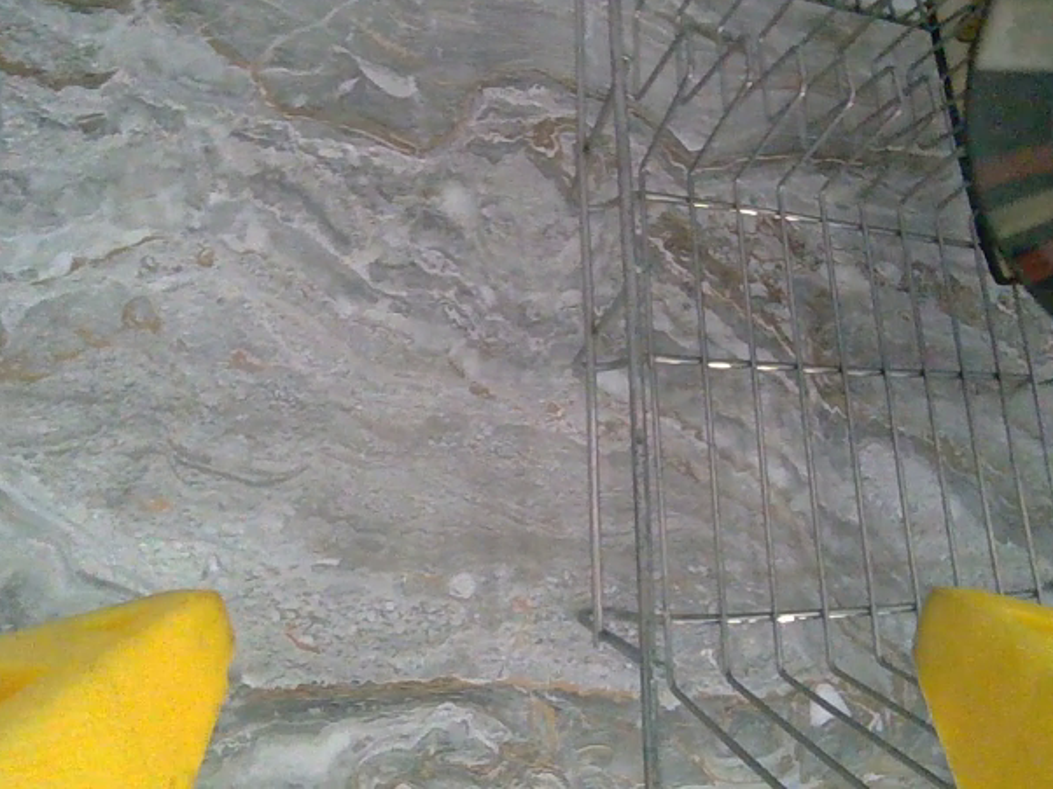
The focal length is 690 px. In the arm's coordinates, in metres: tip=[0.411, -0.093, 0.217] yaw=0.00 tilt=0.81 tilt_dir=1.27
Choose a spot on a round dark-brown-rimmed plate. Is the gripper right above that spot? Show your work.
Round dark-brown-rimmed plate: at (1041, 76)
Spot straight below the gripper: (425, 605)
Gap right in the image ≈ 0.195 m
Gap up in the image ≈ 0.184 m
Image right, in the arm's axes = (cos(yaw), sin(yaw)) = (cos(0.00), sin(0.00)) = (1.000, 0.000)
Image up, in the arm's axes = (-sin(yaw), cos(yaw)) = (0.000, 1.000)
Move = gap right × image right + gap up × image up = 0.195 × (1.000, 0.000) + 0.184 × (0.000, 1.000) = (0.195, 0.184) m
Target = tip + move = (0.411, -0.093) + (0.195, 0.184) = (0.606, 0.091) m
Distance to move = √(0.195² + 0.184²) = 0.268 m
Lined up (within 0.02 m)? 0.268 ≥ 0.02, so no
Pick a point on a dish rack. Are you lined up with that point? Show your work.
Dish rack: at (808, 359)
Spot straight below the gripper: (425, 605)
Gap right in the image ≈ 0.191 m
Gap up in the image ≈ 0.122 m
Image right, in the arm's axes = (cos(yaw), sin(yaw)) = (cos(0.00), sin(0.00)) = (1.000, 0.000)
Image up, in the arm's axes = (-sin(yaw), cos(yaw)) = (0.000, 1.000)
Move = gap right × image right + gap up × image up = 0.191 × (1.000, 0.000) + 0.122 × (0.000, 1.000) = (0.191, 0.122) m
Target = tip + move = (0.411, -0.093) + (0.191, 0.122) = (0.602, 0.029) m
Distance to move = √(0.191² + 0.122²) = 0.227 m
Lined up (within 0.02 m)? 0.227 ≥ 0.02, so no
